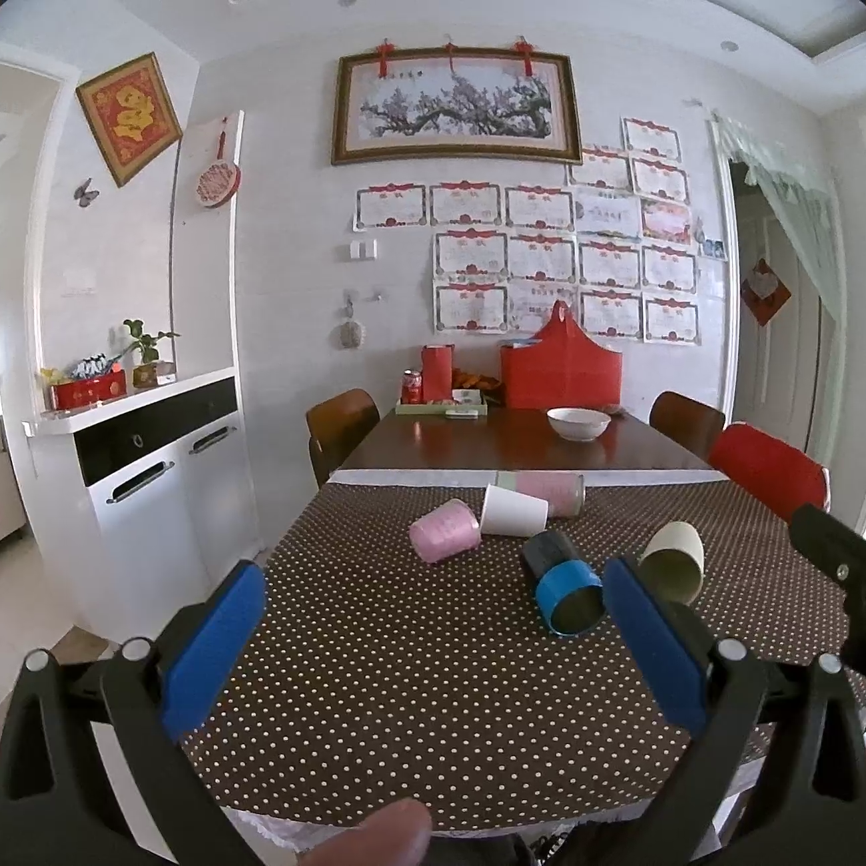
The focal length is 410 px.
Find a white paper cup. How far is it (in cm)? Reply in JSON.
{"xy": [511, 512], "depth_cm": 54.0}
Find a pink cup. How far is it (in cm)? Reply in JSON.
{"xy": [448, 530], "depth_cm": 49.8}
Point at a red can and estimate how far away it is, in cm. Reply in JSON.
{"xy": [412, 377], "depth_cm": 139.4}
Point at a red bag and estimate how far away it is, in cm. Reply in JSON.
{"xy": [567, 368], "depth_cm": 131.5}
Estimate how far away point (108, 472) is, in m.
0.878
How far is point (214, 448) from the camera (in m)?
1.442
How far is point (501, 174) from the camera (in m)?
1.311
